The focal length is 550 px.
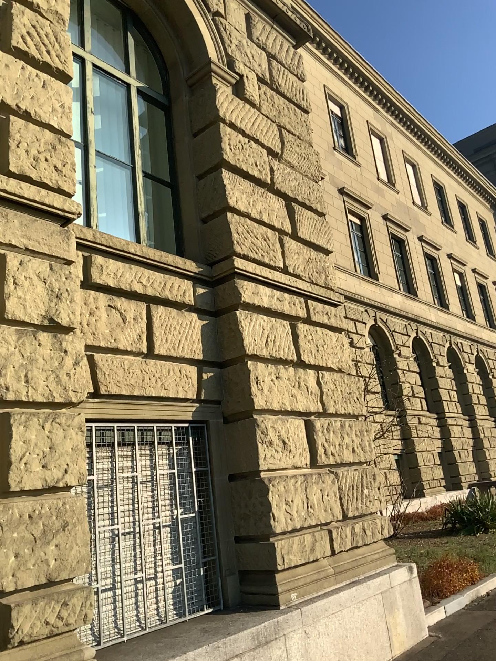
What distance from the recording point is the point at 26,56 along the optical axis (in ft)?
13.1

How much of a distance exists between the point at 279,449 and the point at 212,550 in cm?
103

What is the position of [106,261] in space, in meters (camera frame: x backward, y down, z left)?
(-4.44, -0.51, 1.14)

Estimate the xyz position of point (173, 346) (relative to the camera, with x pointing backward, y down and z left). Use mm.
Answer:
(-4863, 200, 652)

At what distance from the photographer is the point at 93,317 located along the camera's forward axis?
416 centimetres

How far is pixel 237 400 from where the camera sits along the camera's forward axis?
4965mm

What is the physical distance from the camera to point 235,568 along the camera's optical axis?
4598 mm

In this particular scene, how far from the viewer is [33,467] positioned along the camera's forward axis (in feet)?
10.3

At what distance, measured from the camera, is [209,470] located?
488 cm

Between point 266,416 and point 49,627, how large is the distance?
2.49m

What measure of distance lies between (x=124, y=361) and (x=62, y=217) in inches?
47.1

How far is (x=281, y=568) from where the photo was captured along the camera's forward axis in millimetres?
4688

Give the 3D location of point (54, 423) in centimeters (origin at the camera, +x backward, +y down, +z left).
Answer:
(-332, 60, 116)

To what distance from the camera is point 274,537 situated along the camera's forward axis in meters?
4.63

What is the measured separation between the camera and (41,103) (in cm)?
395

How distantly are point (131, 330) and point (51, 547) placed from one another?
1858 millimetres
